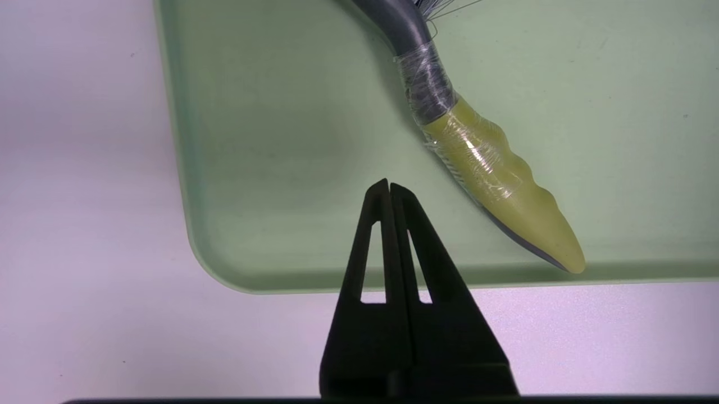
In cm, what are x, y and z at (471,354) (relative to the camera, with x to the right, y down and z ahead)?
(2.1, 2.9, 6.9)

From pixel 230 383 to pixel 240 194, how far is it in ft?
0.396

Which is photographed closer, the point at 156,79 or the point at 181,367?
the point at 156,79

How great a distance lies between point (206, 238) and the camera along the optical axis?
19.1 cm

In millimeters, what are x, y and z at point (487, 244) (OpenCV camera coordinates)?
(71, 22, 200)

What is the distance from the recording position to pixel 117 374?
21.5 cm

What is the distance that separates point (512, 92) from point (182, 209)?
0.583 feet

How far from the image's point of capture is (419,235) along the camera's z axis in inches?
4.15

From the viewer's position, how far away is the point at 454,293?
0.275 ft

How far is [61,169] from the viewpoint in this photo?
180 millimetres

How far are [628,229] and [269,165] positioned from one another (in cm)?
19.9

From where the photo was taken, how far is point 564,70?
17.5 cm

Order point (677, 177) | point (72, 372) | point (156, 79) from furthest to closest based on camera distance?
point (72, 372) > point (677, 177) > point (156, 79)

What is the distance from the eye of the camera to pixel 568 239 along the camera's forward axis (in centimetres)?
17.6

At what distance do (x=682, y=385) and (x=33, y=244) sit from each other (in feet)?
1.305

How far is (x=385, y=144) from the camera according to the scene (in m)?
0.182

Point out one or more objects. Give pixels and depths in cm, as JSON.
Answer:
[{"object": "green tray", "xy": [270, 141], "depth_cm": 17.9}]

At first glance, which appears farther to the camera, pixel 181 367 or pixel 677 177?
pixel 181 367
